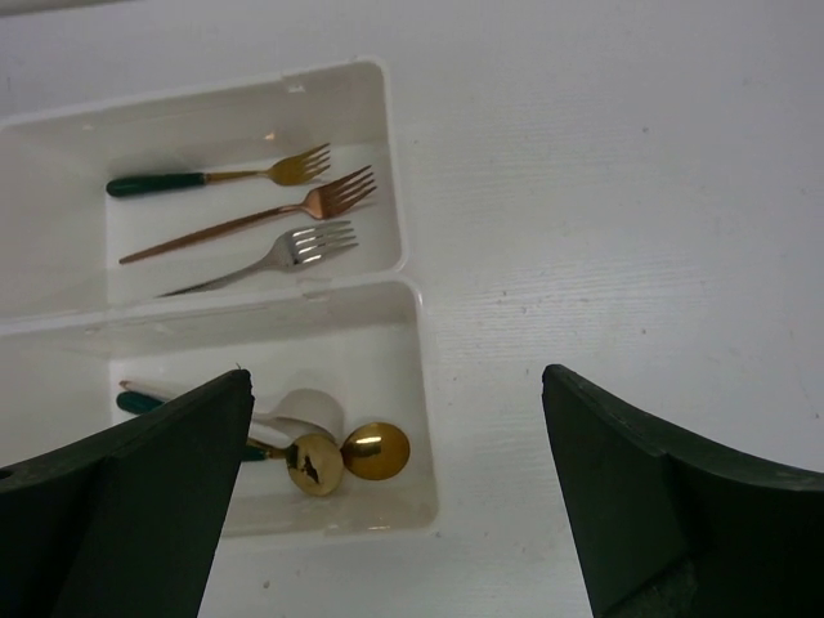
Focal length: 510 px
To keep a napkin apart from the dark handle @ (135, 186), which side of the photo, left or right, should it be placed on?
right
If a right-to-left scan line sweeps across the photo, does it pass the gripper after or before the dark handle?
before
